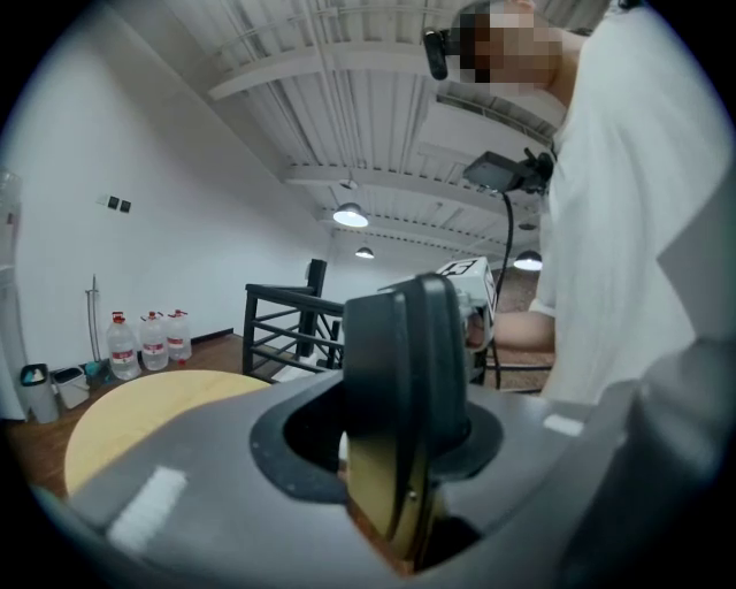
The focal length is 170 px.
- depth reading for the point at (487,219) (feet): 10.8
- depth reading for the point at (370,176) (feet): 8.2
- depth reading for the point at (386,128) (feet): 5.3
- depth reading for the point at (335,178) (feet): 8.2
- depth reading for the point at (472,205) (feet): 7.9
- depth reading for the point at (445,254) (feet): 19.6
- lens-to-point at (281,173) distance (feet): 7.9
